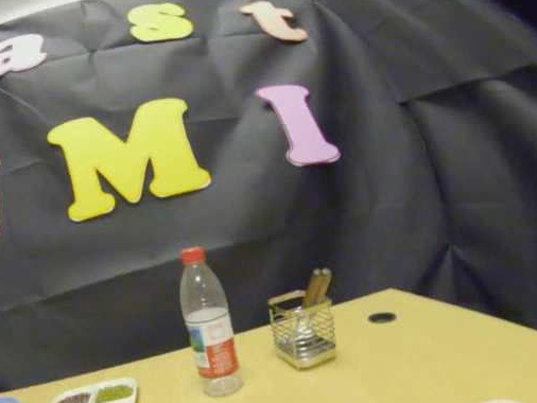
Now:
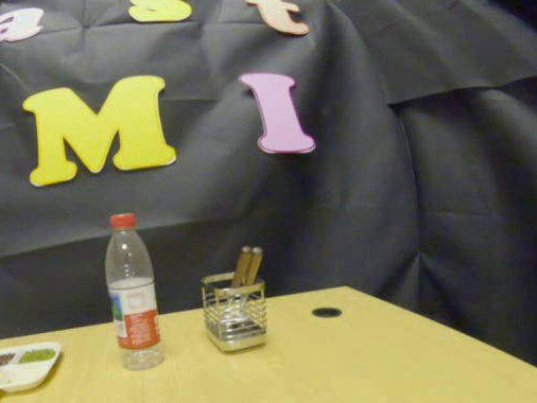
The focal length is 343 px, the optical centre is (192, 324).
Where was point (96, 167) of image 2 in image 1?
[133, 196]
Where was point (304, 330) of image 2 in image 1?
[365, 338]
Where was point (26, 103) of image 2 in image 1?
[50, 136]
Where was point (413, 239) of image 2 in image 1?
[442, 232]
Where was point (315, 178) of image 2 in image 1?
[344, 185]
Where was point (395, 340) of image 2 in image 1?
[452, 338]
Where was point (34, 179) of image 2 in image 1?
[73, 215]
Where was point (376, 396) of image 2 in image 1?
[449, 393]
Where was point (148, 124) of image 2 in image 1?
[178, 149]
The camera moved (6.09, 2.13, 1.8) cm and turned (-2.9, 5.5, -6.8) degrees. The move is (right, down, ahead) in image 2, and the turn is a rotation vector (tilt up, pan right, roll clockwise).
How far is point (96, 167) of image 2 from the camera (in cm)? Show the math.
Match in image 1: (133, 196)
Lens distortion: too large to triangulate
Estimated depth ≈ 71.7 cm
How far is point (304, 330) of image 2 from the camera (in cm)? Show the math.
Match in image 1: (365, 338)
Lens distortion: too large to triangulate
Estimated depth ≈ 55.3 cm
